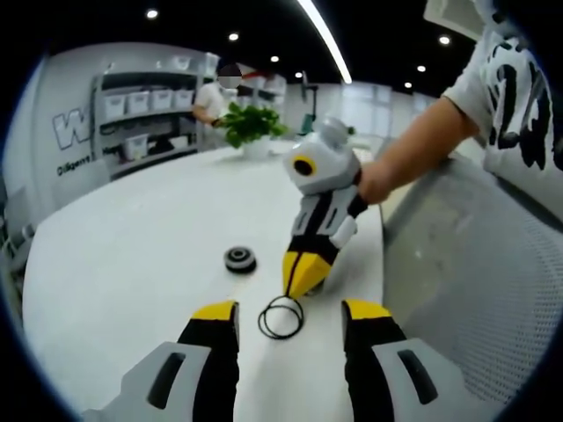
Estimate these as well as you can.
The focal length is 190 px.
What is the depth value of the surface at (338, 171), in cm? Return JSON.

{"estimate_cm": 18.6}

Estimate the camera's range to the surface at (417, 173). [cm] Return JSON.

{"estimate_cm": 24.3}

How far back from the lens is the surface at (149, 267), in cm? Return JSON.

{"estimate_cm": 21.6}

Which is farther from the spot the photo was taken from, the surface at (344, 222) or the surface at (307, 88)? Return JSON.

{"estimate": "surface at (307, 88)"}

